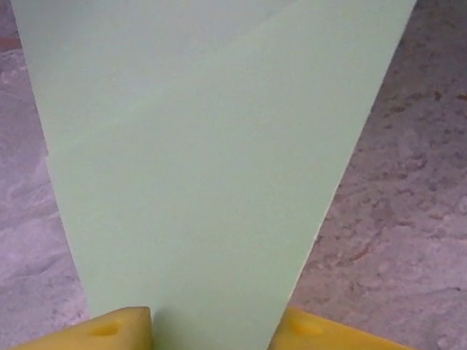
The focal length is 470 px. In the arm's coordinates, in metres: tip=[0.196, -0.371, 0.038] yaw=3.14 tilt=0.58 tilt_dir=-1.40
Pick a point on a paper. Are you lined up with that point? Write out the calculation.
Paper: pixel (211, 12)
Going straight down, the gripper lands at: (204, 326)
Error right in the picture ≈ 0.002 m
Error up in the picture ≈ 0.069 m
Picture right, in the arm's axes = (cos(yaw), sin(yaw)) = (cos(3.14), sin(3.14)) = (-1.000, 0.002)
Picture up, in the arm's axes = (-sin(yaw), cos(yaw)) = (-0.002, -1.000)
Move = error right × picture right + error up × picture up = 0.002 × (-1.000, 0.002) + 0.069 × (-0.002, -1.000) = (-0.002, -0.069) m
Goal = tip + move = (0.196, -0.371) + (-0.002, -0.069) = (0.194, -0.440) m
Length of the move = √((-0.002)² + (-0.069)²) = 0.069 m
Lined up (within 0.02 m)? 0.069 ≥ 0.02, so no
